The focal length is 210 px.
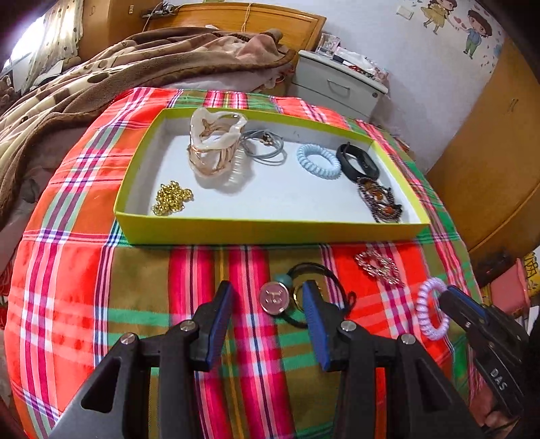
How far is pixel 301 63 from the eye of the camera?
2.119 ft

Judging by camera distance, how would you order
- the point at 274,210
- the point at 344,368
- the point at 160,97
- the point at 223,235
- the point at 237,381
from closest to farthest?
the point at 344,368, the point at 237,381, the point at 223,235, the point at 274,210, the point at 160,97

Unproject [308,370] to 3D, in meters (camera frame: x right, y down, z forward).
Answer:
(0.026, 0.086, 0.107)

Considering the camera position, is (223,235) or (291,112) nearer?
(223,235)

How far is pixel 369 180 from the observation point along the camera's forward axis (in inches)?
8.43

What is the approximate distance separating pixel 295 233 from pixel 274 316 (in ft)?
0.184

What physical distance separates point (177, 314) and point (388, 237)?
0.189 metres

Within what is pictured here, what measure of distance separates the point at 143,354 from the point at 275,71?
0.913m

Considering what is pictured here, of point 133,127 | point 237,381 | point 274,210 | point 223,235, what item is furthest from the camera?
point 133,127

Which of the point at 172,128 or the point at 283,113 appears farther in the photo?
the point at 283,113

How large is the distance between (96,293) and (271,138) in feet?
0.741

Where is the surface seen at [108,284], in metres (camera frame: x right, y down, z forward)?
(-0.103, 0.034, 0.102)

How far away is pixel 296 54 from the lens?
64.6 centimetres

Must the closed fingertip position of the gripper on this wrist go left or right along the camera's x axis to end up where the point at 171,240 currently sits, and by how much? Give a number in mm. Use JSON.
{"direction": "left", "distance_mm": 61}

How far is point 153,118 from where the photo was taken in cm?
21.0

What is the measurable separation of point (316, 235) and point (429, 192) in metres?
0.300

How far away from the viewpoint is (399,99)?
0.885 m

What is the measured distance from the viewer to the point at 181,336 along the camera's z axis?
70mm

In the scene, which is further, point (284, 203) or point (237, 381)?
point (284, 203)

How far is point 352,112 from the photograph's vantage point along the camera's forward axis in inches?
28.92

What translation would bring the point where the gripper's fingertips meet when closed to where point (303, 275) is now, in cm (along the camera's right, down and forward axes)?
(2.6, -0.4, 1.3)

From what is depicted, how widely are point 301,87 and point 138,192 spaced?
88.4 cm

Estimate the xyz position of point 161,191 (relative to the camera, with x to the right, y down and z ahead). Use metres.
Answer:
(-0.084, -0.032, 0.148)

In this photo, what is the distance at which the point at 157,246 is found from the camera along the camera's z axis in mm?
126

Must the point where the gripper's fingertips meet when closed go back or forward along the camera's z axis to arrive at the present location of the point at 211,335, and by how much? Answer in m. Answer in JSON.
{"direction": "back", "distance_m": 0.056}

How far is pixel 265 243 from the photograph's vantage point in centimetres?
14.5

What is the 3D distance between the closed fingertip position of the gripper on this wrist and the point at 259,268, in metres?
0.014
